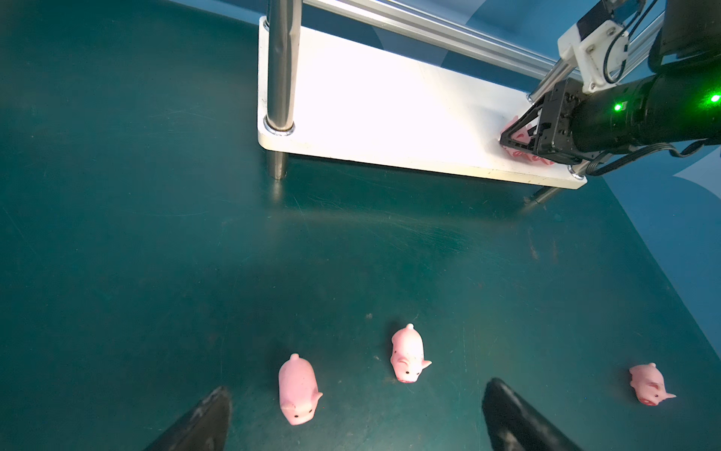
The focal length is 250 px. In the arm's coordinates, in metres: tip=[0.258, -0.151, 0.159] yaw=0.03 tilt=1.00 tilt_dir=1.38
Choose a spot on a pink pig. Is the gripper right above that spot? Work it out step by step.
Pink pig: at (301, 395)
Where the gripper would land: (302, 393)
Gap right in the image ~ 0.000 m
Gap up in the image ~ -0.001 m
Image right, in the arm's axes = (cos(yaw), sin(yaw)) = (cos(0.03), sin(0.03)) = (1.000, 0.030)
Image up, in the arm's axes = (-sin(yaw), cos(yaw)) = (-0.030, 1.000)
Move = gap right * image right + gap up * image up = 0.000 * (1.000, 0.030) + (-0.001) * (-0.030, 1.000) = (0.000, -0.001) m
New position = tip + move = (0.258, -0.151) + (0.000, -0.001) = (0.258, -0.152) m
Distance to move = sqrt(0.000**2 + (-0.001)**2) = 0.001 m
Lined up (within 0.02 m)? 0.001 < 0.02, so yes
